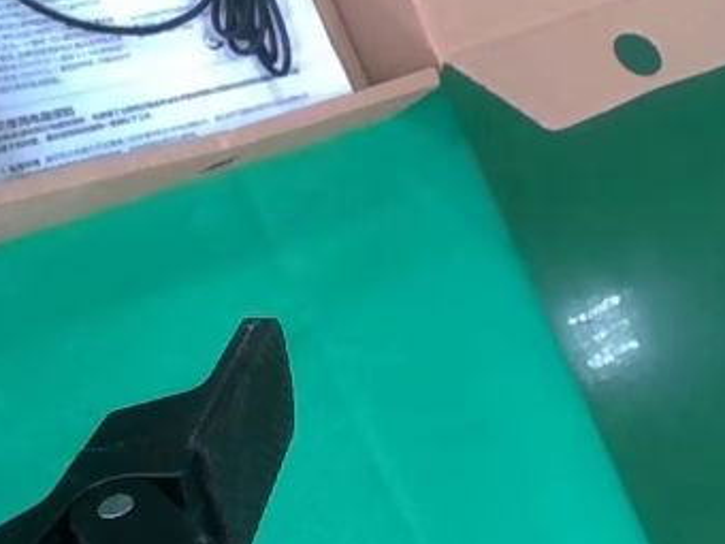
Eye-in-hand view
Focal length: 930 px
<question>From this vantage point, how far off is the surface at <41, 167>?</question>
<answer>35.6 centimetres</answer>
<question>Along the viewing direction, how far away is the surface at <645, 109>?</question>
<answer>48.4 centimetres</answer>
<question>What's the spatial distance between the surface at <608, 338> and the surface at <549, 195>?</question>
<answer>7.6 centimetres</answer>
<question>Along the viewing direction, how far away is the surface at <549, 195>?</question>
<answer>44.7 centimetres</answer>
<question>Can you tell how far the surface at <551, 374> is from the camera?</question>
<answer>42.5 centimetres</answer>
